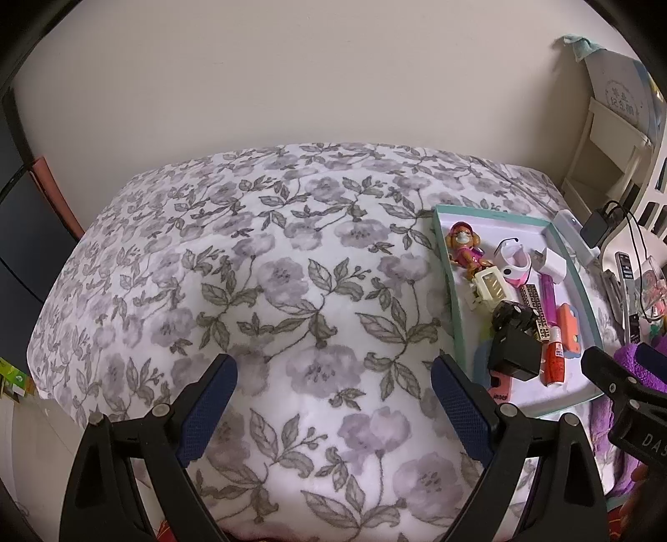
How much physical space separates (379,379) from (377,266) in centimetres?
14.1

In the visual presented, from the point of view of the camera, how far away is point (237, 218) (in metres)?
0.400

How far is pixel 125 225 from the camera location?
0.452 m

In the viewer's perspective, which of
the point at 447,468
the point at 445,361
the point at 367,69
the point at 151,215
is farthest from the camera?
the point at 151,215

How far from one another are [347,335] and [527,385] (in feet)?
0.712

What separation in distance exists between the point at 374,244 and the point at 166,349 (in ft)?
1.012

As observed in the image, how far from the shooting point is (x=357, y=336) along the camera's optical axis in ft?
0.881

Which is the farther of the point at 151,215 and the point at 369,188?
the point at 151,215

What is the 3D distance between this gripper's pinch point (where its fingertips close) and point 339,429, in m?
0.130

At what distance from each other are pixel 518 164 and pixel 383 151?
14.62 inches

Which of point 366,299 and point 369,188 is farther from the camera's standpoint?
point 369,188

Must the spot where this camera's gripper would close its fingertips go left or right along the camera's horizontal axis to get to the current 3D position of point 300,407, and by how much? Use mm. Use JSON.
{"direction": "left", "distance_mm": 31}

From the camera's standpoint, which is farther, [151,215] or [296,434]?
[151,215]

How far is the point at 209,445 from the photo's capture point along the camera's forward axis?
20.5cm

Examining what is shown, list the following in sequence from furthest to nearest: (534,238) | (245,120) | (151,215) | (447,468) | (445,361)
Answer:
(245,120), (151,215), (534,238), (447,468), (445,361)

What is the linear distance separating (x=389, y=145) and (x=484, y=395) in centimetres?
56.1

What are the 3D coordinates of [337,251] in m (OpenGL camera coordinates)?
(0.007, 0.046, -0.338)

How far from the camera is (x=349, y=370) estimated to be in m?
0.248

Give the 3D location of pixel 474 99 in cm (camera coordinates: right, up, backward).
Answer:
(31.6, 41.5, -38.7)

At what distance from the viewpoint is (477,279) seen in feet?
0.876

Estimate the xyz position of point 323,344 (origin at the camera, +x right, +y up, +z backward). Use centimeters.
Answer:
(-0.9, -6.1, -26.7)

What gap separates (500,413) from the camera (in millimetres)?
66

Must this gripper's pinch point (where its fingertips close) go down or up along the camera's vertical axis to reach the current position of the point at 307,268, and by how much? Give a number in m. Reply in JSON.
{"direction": "up", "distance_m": 0.058}

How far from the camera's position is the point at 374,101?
1.465ft

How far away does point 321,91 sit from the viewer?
1.464ft

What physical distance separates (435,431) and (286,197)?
1.321ft

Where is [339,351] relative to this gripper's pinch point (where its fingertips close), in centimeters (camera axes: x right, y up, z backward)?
(0.7, -3.3, -13.0)
